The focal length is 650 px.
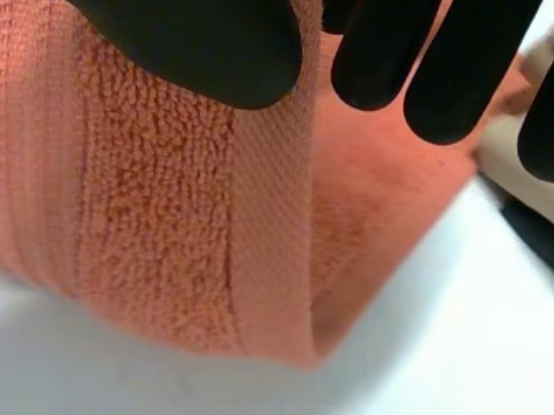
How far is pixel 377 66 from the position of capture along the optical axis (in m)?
0.131

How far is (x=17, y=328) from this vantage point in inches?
6.09

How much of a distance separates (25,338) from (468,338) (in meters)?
0.138

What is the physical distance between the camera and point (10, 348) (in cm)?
15.2

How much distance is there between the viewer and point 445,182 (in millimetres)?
258

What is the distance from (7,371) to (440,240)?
0.151m

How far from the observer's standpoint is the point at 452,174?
263 millimetres

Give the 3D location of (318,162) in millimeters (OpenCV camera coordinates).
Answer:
(15, -16, 229)

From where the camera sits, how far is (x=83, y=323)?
0.162 meters

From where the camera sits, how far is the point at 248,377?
0.174m

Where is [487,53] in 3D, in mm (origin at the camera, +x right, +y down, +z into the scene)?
(41, -30, 122)

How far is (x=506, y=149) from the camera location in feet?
0.843

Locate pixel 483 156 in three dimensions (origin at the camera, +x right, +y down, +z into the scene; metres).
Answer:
(0.087, -0.021, 0.265)

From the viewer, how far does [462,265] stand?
0.239 metres
